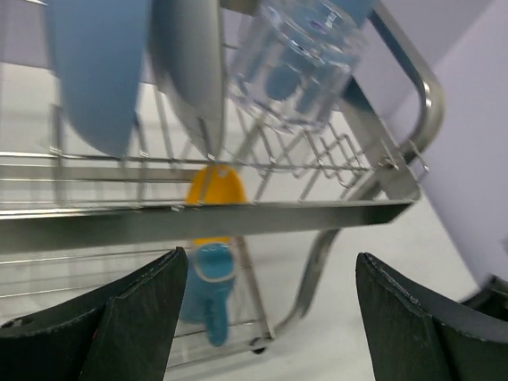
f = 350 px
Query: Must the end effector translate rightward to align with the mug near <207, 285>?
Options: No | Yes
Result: No
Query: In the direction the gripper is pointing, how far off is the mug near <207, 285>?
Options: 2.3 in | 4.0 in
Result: 4.0 in
